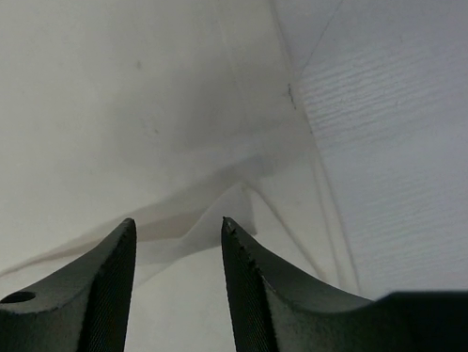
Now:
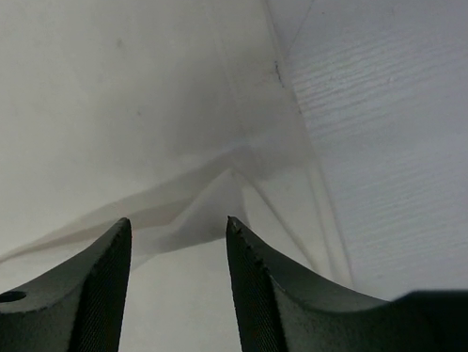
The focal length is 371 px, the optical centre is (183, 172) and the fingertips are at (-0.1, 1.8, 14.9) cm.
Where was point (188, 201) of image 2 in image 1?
[199, 213]
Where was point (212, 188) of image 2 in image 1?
[224, 201]
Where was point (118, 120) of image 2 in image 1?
[132, 133]
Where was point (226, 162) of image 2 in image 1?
[237, 176]
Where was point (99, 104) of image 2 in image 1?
[113, 117]
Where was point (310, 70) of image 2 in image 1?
[321, 92]
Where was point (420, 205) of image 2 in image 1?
[426, 221]
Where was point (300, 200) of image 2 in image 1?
[310, 216]
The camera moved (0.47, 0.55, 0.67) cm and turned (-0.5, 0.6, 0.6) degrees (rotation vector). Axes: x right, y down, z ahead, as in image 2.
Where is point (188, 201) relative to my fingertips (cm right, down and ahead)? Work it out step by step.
Same point in image 1: (199, 213)
Lens distortion: small, but the shift is too small to rely on once the turn is undone
Depth ≈ 18.0 cm
Right of the camera = (x - centre x) × depth / focal length = (188 - 183) × 18.0 / 371 = 0.2 cm
Down from the camera = (y - centre y) × depth / focal length = (201 - 172) × 18.0 / 371 = 1.4 cm
From the fingertips = (right, down, depth) - fingertips = (0.2, 1.4, 18.0) - (-0.1, 1.8, 14.9) = (0.3, -0.4, 3.1) cm
Would the fingertips close on that exact spot? no
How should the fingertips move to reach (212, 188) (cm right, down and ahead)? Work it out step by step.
Same point in image 1: (224, 201)
Lens distortion: small
With the camera's turn undone = (224, 201) rotated by (0.5, -0.6, -0.6) degrees = (220, 197)
Shift in y = 197 - 188 = 9 px, too small to triangulate
Depth ≈ 17.5 cm
Right of the camera = (x - centre x) × depth / focal length = (212 - 183) × 17.5 / 371 = 1.4 cm
Down from the camera = (y - centre y) × depth / focal length = (188 - 172) × 17.5 / 371 = 0.8 cm
From the fingertips = (right, down, depth) - fingertips = (1.4, 0.8, 17.5) - (-0.1, 1.8, 14.9) = (1.5, -1.0, 2.6) cm
Would the fingertips close on that exact spot? no
